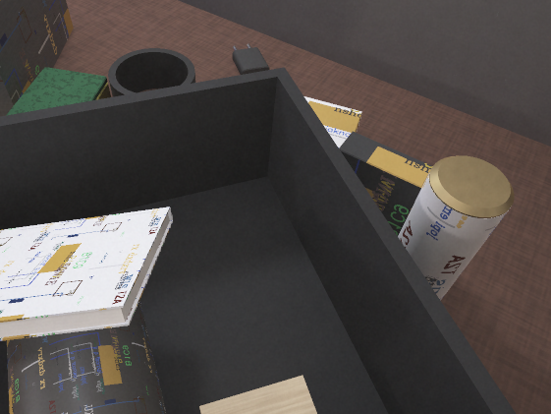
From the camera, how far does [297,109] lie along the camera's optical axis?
0.358 m

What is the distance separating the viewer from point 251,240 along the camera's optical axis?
0.417 m

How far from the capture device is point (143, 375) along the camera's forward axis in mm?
267

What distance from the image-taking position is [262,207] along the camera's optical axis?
1.453ft

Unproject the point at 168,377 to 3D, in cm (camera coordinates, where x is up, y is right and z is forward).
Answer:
(-12.4, -7.9, 33.3)

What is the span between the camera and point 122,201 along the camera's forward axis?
0.418m

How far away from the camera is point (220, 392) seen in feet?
1.079

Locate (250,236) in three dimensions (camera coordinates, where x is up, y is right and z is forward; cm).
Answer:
(-2.7, -2.3, 42.0)

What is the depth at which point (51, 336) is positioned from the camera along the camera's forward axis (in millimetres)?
257

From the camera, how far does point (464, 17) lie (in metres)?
0.599

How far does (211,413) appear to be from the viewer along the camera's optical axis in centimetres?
27.6

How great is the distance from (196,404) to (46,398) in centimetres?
11.4

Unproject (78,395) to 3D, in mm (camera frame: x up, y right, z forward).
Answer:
(-100, -104, 238)
